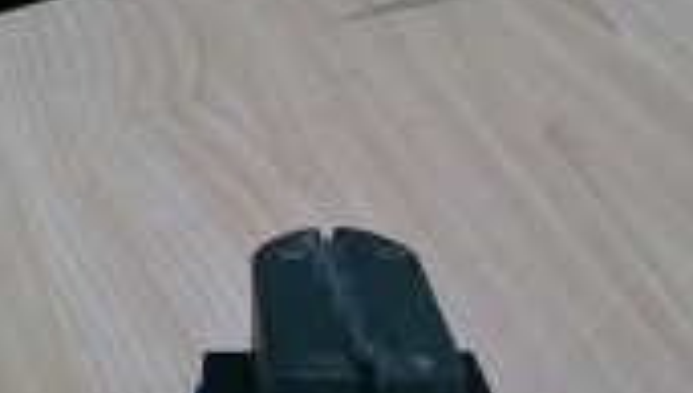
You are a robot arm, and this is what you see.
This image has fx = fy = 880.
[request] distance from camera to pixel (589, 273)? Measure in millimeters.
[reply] About 271 millimeters.
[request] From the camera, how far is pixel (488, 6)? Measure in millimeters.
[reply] About 369 millimeters.
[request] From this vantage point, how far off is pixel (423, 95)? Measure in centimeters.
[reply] About 33.0 centimeters.
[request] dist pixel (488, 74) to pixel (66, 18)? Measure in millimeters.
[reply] About 175 millimeters.
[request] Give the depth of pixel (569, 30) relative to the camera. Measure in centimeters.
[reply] About 35.6 centimeters.
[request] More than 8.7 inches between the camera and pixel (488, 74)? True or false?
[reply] True.
